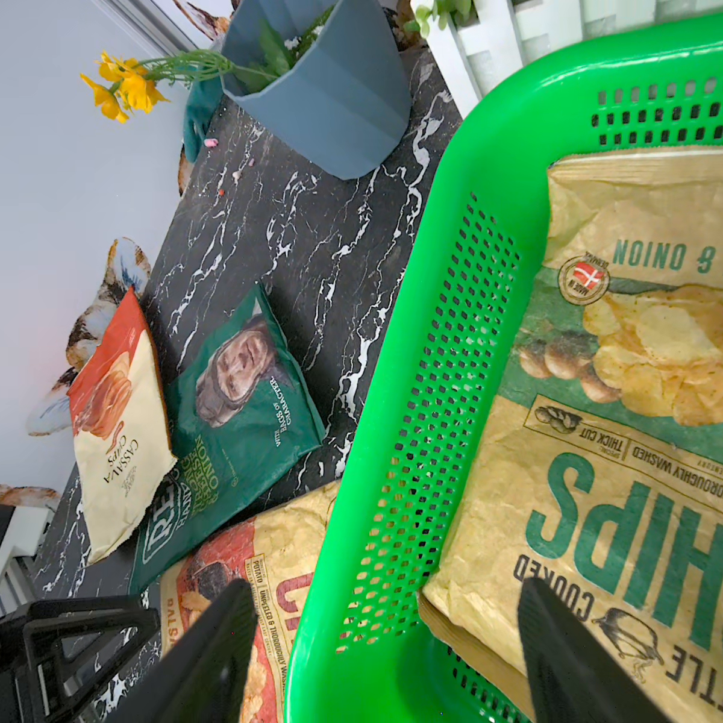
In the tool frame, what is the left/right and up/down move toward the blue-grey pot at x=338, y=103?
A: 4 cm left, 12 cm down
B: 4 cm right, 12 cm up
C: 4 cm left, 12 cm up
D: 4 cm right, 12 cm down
C: 4 cm left, 12 cm up
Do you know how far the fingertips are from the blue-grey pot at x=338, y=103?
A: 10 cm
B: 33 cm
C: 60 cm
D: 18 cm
B: 33 cm
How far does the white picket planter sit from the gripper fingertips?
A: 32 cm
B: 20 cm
A: 32 cm
